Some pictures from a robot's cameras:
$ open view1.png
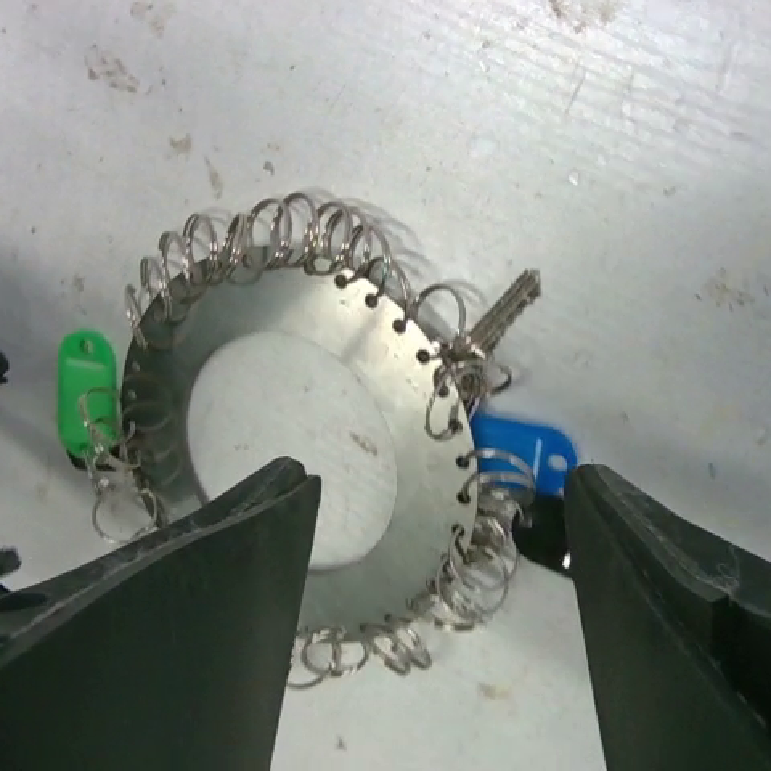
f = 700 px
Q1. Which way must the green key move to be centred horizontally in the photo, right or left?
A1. right

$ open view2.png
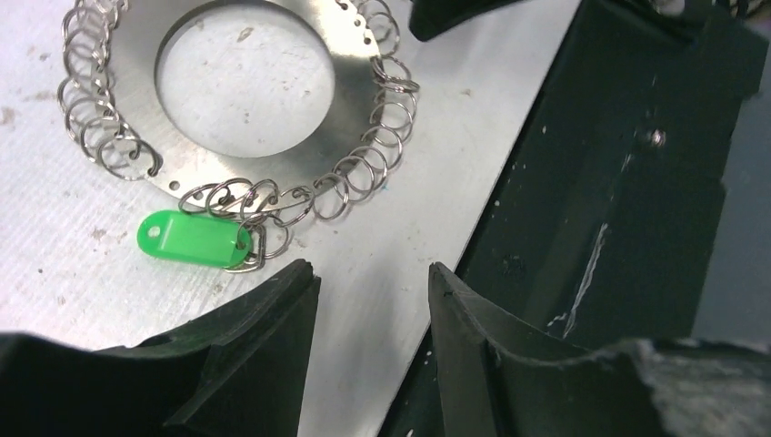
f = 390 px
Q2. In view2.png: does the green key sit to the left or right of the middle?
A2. left

